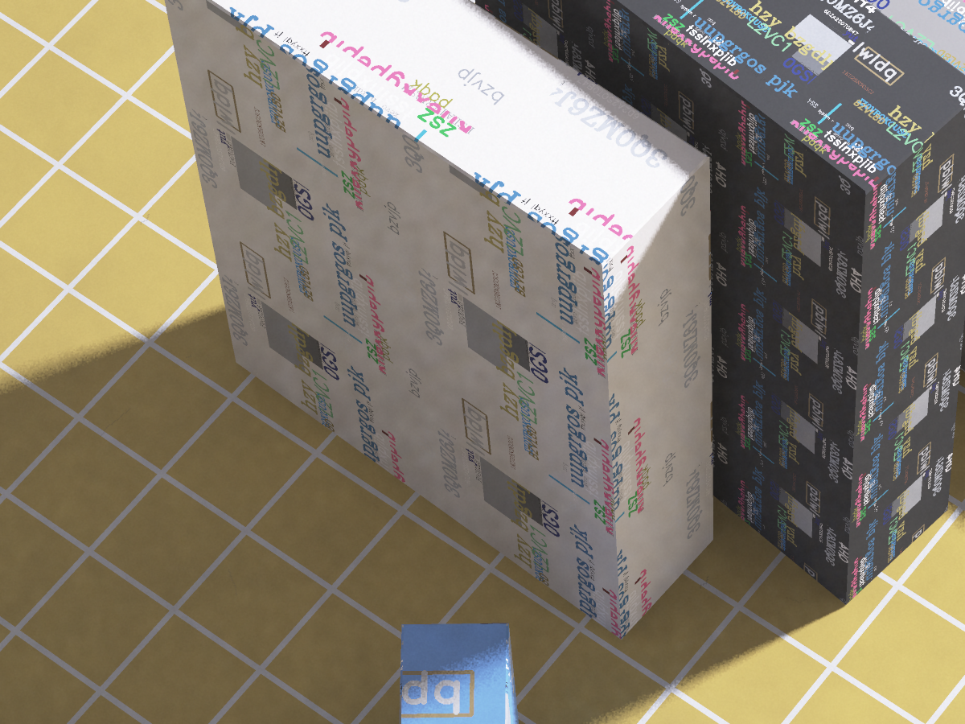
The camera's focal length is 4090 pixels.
Would point (178,683) be farther from the viewpoint than point (535,221)? Yes or no?
Yes

How far is point (750,436) away from the box located at (467,274)?
Around 0.16 m.

Depth of the box located at (467,274) from the viewer?
The box located at (467,274) sits about 1.39 m away.

What's the distance to point (624,619) from the camera position?
1.52 m or so.

Point (493,398): more than 3 m from the lens or not? Yes or no?
No

What depth does the camera see point (750,436) at?
Around 1.50 m.

I need the actual distance from point (624,619) to point (535,221), not the on-screen one.
About 0.24 m apart.

